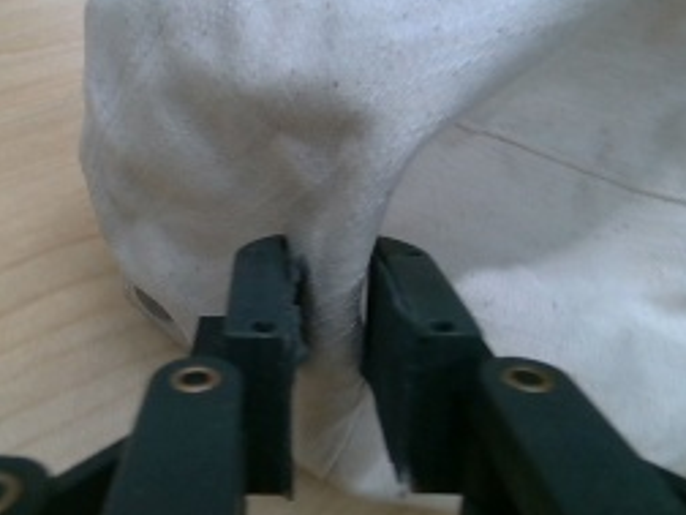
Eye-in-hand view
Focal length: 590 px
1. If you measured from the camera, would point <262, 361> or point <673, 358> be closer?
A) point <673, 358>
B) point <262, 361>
B
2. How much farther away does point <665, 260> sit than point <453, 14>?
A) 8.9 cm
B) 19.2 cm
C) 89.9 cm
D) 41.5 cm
A
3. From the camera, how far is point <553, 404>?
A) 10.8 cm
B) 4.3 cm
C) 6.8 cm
C
